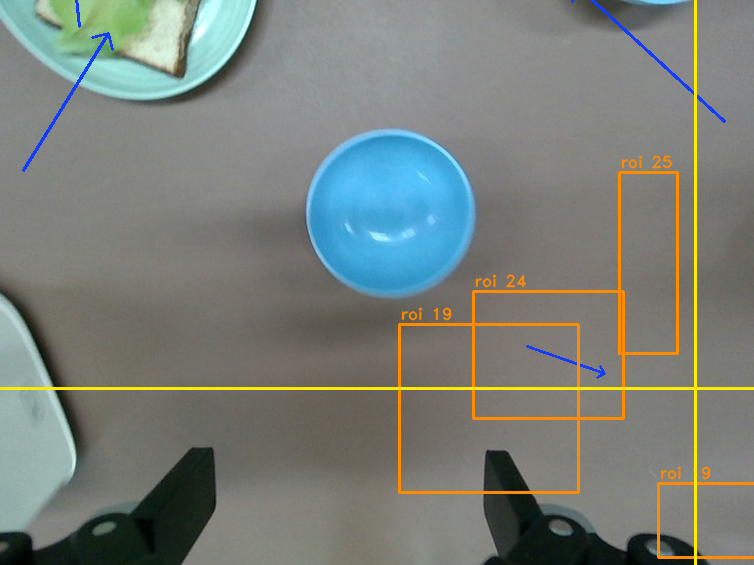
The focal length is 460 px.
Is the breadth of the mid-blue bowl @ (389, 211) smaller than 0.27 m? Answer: yes
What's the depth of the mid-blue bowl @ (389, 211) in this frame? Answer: It's about 0.402 m away.
